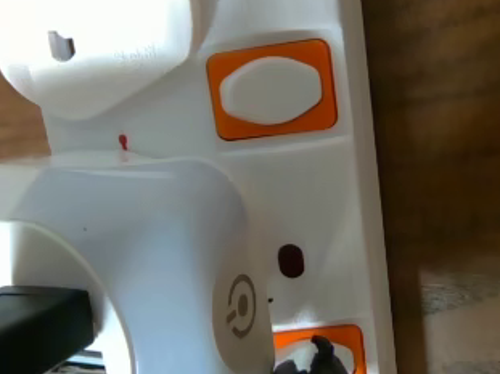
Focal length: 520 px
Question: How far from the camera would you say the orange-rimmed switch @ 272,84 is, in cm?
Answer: 9.1 centimeters

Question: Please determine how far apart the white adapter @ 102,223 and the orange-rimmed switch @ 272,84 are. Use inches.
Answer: 1.5 inches

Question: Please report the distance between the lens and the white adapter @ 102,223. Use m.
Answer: 0.073 meters

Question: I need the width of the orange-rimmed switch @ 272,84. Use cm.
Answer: 1.5 centimeters

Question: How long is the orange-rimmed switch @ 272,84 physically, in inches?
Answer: 0.9 inches

